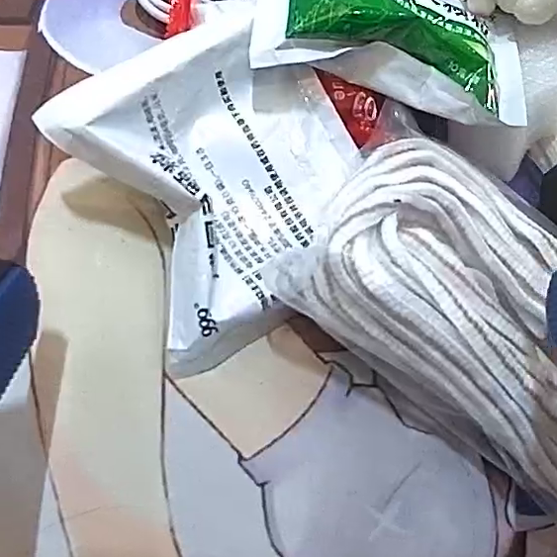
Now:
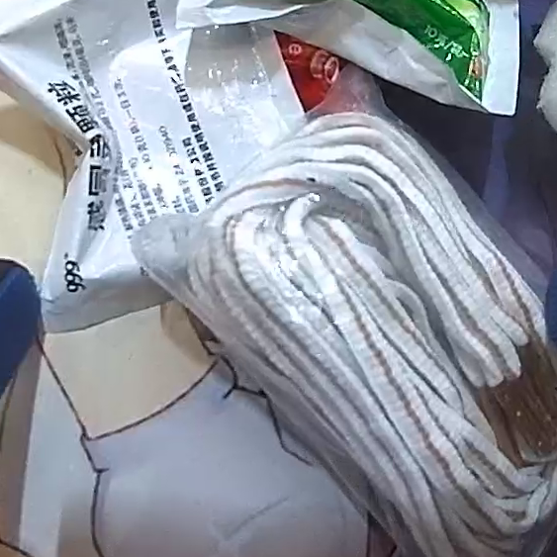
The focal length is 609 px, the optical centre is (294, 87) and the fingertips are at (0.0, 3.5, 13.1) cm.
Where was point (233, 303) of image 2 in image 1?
[355, 312]
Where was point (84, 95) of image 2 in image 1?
[174, 162]
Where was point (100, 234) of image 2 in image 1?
[218, 281]
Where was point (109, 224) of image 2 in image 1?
[221, 271]
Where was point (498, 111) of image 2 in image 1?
[514, 123]
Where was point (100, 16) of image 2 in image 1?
[179, 90]
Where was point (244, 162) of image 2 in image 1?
[326, 198]
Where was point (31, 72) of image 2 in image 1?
[130, 148]
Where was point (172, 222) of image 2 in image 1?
[280, 258]
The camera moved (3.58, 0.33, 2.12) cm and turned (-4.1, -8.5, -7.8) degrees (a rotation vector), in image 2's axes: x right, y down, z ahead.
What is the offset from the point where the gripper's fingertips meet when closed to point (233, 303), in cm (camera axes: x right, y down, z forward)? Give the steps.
Same point in image 1: (355, 312)
Lens distortion: significant, but it mostly cancels in the depth
Corrected for the turn = (355, 312) rotated by (4.1, 8.5, 7.8) degrees = (417, 280)
Parallax in x = 417 - 233 = 184 px
Pixels from centre = 417 - 294 = 123 px
Depth = (focal length × move right - pixels from centre × move ahead) / parallax = (609 × 3.58 - 123 × 2.12) / 184 = (2180.22 - 260.76) / 184 = 1919.46 / 184 = 10.4 cm
Right of the camera ≈ -1.1 cm
Down from the camera ≈ 3.9 cm
From the fingertips = (right, down, depth) - fingertips = (-1.1, 3.9, 10.4) - (0.0, 3.5, 13.1) = (-1.1, 0.4, -2.7) cm
Between the fingers? maybe
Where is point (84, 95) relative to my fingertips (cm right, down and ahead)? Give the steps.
Same point in image 1: (174, 162)
Lens distortion: small
Corrected for the turn = (174, 162) rotated by (4.1, 8.5, 7.8) degrees = (260, 107)
Parallax in x = 260 - 84 = 176 px
Pixels from centre = 260 - 294 = -34 px
Depth = (focal length × move right - pixels from centre × move ahead) / parallax = (609 × 3.58 - (-34) × 2.12) / 176 = (2180.22 - (-72.08)) / 176 = 2252.3 / 176 = 12.8 cm
Right of the camera ≈ -4.6 cm
Down from the camera ≈ 0.2 cm
From the fingertips = (right, down, depth) - fingertips = (-4.6, 0.2, 12.8) - (0.0, 3.5, 13.1) = (-4.6, -3.3, -0.3) cm
Between the fingers? no
